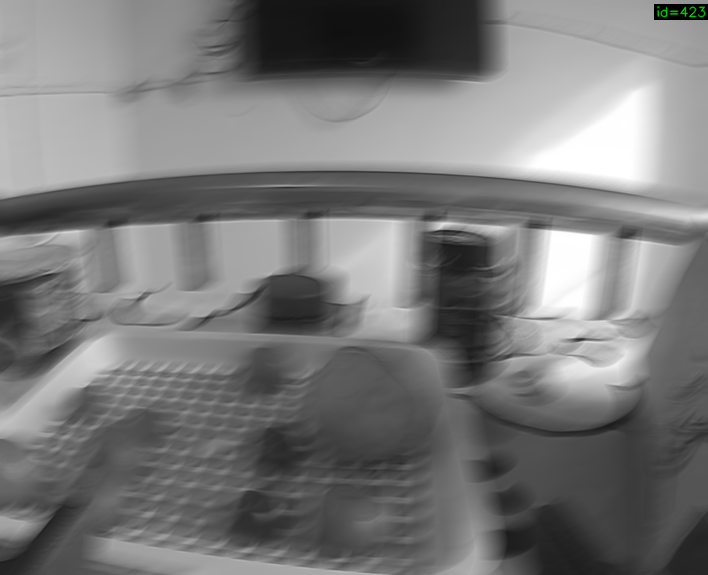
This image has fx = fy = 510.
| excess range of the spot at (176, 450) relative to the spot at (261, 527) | 8 cm. |
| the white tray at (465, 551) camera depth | 20 cm. |
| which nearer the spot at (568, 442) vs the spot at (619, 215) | The spot at (568, 442). |
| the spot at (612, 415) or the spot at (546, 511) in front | The spot at (546, 511). |
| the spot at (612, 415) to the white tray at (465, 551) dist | 23 cm. |
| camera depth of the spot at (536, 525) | 10 cm. |
